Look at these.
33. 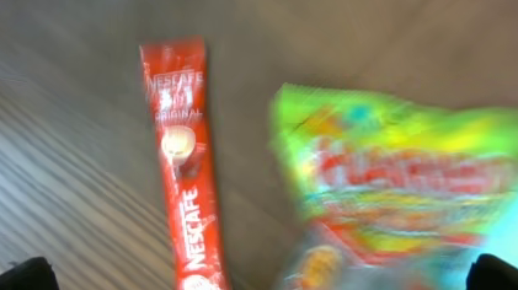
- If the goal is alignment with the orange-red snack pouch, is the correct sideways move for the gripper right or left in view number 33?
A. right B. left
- B.
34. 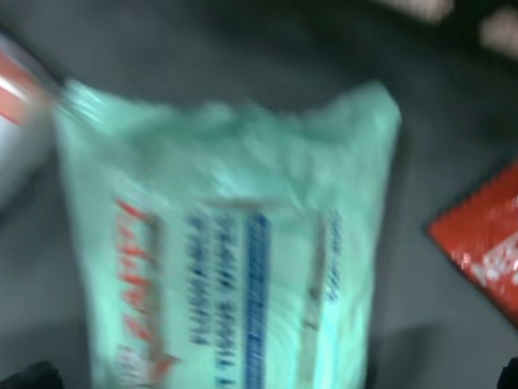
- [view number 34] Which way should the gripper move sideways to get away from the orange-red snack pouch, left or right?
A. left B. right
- A.
